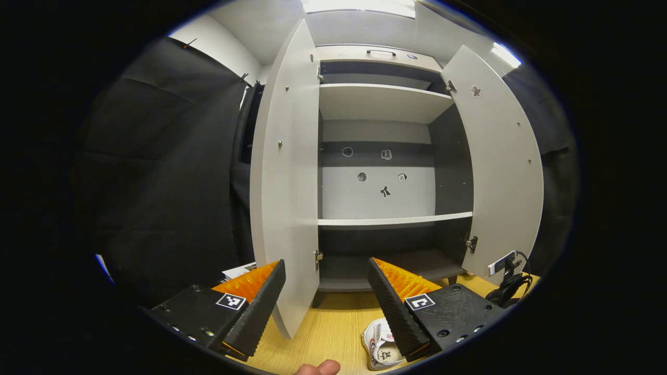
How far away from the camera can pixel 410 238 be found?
579mm

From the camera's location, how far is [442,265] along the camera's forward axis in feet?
1.26

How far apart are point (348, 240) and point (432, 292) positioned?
0.55 meters

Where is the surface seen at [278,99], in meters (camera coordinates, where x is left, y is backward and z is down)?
(0.064, -0.164, -0.122)

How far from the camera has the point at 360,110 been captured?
55.9cm

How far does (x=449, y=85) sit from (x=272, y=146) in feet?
1.98

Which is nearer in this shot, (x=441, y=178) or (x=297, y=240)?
(x=297, y=240)

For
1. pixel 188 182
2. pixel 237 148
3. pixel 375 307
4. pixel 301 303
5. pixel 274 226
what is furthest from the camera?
pixel 237 148

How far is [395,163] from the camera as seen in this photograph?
2.083ft

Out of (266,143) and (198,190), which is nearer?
(266,143)

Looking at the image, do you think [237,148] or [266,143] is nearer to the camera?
[266,143]

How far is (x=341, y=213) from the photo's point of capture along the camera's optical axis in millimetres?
652

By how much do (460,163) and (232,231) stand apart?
1094 millimetres

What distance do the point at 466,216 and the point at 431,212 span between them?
0.30 meters

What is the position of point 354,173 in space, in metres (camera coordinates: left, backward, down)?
(-0.091, -0.648, -0.072)

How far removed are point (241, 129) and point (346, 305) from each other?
3.657ft

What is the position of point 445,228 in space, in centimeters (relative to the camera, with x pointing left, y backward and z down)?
(-41.6, -48.8, 16.2)

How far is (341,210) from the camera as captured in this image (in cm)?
65.2

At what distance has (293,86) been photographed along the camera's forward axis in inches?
8.28

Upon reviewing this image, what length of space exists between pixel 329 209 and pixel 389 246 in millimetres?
292

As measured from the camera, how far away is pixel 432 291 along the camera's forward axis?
0.222 feet

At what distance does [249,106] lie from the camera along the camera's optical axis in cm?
90.1

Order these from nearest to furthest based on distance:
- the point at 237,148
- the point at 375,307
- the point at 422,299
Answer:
the point at 422,299, the point at 375,307, the point at 237,148
